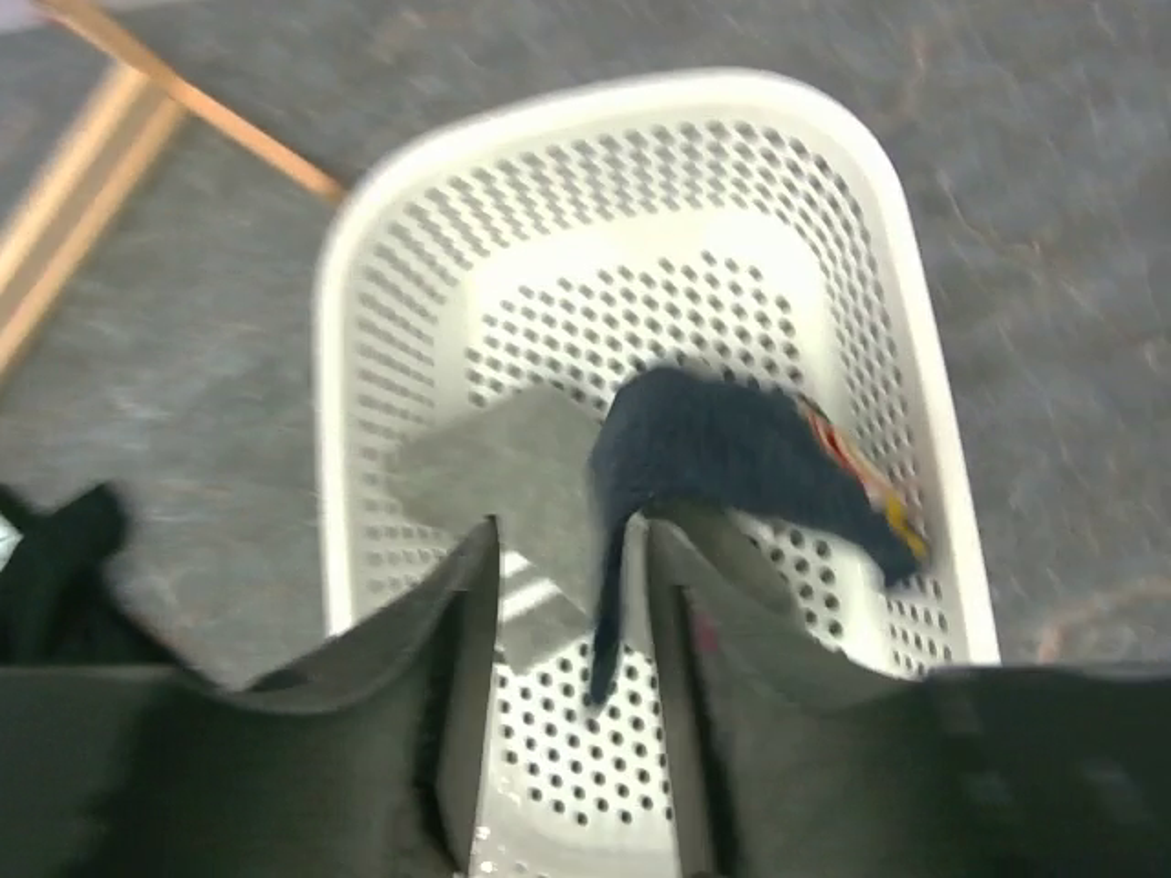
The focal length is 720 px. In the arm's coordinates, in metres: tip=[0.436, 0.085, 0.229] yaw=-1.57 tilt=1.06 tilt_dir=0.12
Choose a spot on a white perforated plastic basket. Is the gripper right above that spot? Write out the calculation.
White perforated plastic basket: at (571, 238)
Spot straight below the gripper: (666, 560)
Offset right in the picture ~ -0.042 m
Offset up in the picture ~ 0.164 m
Picture right, in the arm's axes = (cos(yaw), sin(yaw)) = (cos(-1.57), sin(-1.57)) = (0.001, -1.000)
Picture up, in the arm's axes = (-sin(yaw), cos(yaw)) = (1.000, 0.001)
Move = offset right * picture right + offset up * picture up = -0.042 * (0.001, -1.000) + 0.164 * (1.000, 0.001) = (0.164, 0.042) m
Target = tip + move = (0.436, 0.085) + (0.164, 0.042) = (0.600, 0.127) m
Length of the move = sqrt(0.164**2 + 0.042**2) = 0.169 m
Lined up (within 0.02 m)? 0.169 >= 0.02, so no
